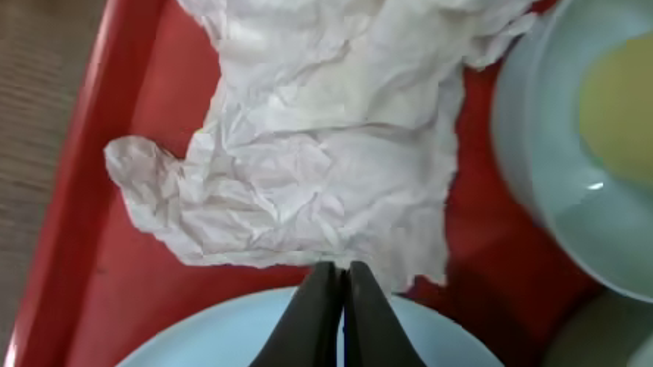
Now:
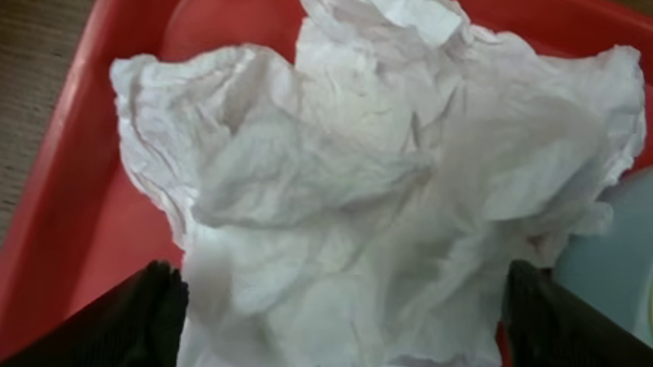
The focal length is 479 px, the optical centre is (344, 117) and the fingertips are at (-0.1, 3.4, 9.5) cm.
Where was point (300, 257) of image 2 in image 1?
[303, 49]
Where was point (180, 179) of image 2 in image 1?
out of view
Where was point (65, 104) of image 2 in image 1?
out of view
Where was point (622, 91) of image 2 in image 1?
out of view
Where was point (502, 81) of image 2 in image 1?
out of view
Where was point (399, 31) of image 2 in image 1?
out of view
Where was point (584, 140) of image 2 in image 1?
out of view
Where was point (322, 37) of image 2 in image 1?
out of view
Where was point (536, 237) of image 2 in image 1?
[480, 37]
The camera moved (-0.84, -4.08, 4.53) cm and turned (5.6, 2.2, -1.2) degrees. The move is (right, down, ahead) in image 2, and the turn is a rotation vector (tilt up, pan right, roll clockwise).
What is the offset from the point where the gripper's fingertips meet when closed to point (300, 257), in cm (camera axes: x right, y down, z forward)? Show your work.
In image 1: (303, 49)
Lens distortion: small
With the camera's turn undone = (303, 49) rotated by (-5.6, -2.2, 1.2) degrees = (286, 95)
Shift in y = 95 - 257 = -162 px
Pixels from centre = 95 - 117 = -22 px
Depth = (focal length × move down - pixels from centre × move ahead) / shift = (479 × (-4.08) - (-22) × 4.53) / (-162) = (-1954.32 - (-99.66)) / (-162) = -1854.66 / (-162) = 11.4 cm
Right of the camera = (x - centre x) × depth / focal length = (300 - 344) × 11.4 / 479 = -1.0 cm
Down from the camera = (y - centre y) × depth / focal length = (257 - 117) × 11.4 / 479 = 3.3 cm
From the fingertips = (right, down, depth) - fingertips = (-1.0, 3.3, 11.4) - (-0.1, 3.4, 9.5) = (-0.9, -0.1, 1.9) cm
Would the fingertips close on that exact spot? no
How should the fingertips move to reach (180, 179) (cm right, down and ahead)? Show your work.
In image 1: out of view, so can't triangulate
Estimated depth ≈ 11.1 cm
Right of the camera = (x - centre x) × depth / focal length = (180 - 344) × 11.1 / 479 = -3.8 cm
Down from the camera = (y - centre y) × depth / focal length = (179 - 117) × 11.1 / 479 = 1.4 cm
From the fingertips = (right, down, depth) - fingertips = (-3.8, 1.4, 11.1) - (-0.1, 3.4, 9.5) = (-3.7, -2.0, 1.6) cm
Would the fingertips close on that exact spot? no
